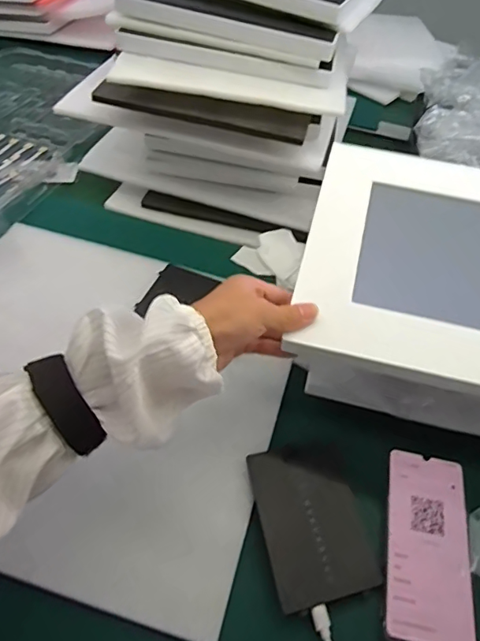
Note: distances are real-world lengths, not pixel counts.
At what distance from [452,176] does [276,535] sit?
1.254 ft

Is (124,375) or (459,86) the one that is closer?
(124,375)

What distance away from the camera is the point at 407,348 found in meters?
0.39

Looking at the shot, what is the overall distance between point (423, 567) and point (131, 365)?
28.9cm

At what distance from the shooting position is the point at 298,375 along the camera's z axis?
492 mm

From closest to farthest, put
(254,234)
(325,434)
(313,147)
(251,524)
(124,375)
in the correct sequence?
(124,375), (251,524), (325,434), (313,147), (254,234)

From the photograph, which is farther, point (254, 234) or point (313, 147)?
point (254, 234)

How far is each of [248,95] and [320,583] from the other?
475mm

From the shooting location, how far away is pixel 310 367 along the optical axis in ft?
1.52

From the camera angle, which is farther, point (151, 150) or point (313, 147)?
point (151, 150)

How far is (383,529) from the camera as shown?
0.42 m

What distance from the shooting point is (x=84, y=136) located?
0.72 m

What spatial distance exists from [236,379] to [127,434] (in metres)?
0.18

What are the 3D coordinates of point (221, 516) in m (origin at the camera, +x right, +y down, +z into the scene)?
(-0.014, 0.158, 0.419)

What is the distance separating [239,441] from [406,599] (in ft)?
0.58

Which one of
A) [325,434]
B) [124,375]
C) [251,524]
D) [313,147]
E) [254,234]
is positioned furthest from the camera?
[254,234]

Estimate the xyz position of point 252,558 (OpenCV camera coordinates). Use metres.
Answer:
(0.011, 0.185, 0.405)

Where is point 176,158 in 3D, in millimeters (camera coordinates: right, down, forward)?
(-84, -218, 639)

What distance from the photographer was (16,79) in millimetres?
902

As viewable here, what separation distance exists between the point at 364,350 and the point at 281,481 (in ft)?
0.45

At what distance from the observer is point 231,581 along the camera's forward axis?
39.7 centimetres

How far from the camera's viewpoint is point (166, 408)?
0.36 metres

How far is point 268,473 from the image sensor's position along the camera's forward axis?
1.430ft
